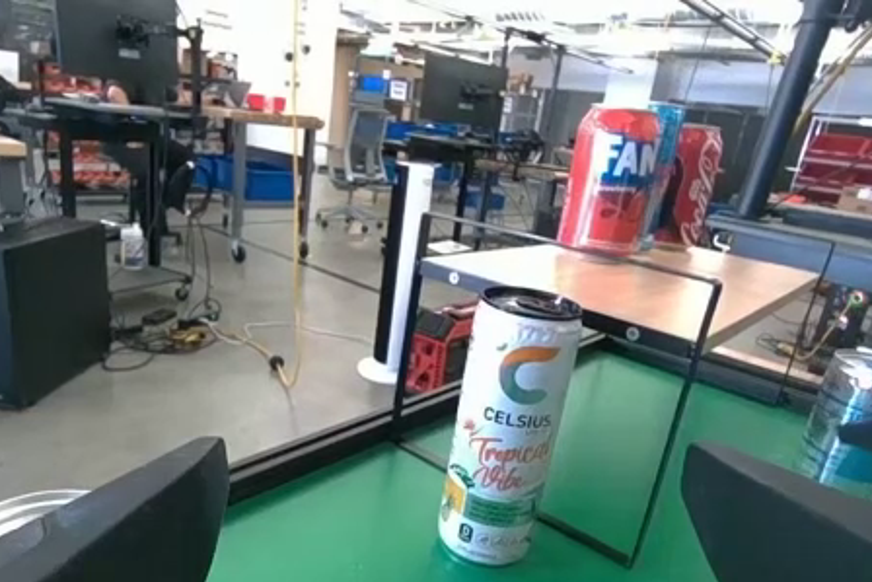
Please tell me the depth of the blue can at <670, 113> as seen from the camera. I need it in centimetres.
51.7 centimetres.
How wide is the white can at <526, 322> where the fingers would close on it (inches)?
2.1 inches.
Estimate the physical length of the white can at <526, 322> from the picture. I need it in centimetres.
15.9 centimetres.
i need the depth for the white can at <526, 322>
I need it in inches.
12.3 inches.
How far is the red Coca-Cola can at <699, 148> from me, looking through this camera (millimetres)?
621 millimetres.
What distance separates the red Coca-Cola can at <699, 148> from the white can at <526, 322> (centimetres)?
43.2 centimetres.
